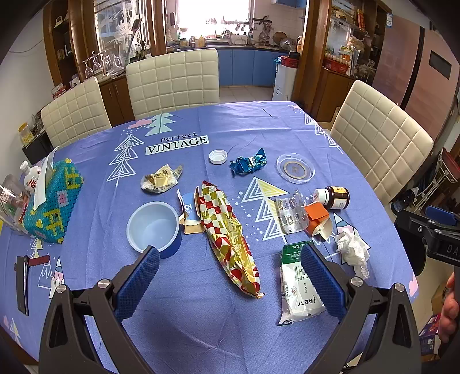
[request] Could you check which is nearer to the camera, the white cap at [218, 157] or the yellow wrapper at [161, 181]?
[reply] The yellow wrapper, it seems.
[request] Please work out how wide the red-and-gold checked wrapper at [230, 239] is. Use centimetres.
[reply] My estimate is 5.3 centimetres.
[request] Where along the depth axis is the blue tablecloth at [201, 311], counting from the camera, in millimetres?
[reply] Somewhere near 213 millimetres.
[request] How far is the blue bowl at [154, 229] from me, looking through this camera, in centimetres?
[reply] Maybe 28.6 centimetres.
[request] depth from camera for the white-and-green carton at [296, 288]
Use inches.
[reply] 8.3 inches or so.
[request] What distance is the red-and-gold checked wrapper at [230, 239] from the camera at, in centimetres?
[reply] Estimated at 26.5 centimetres.
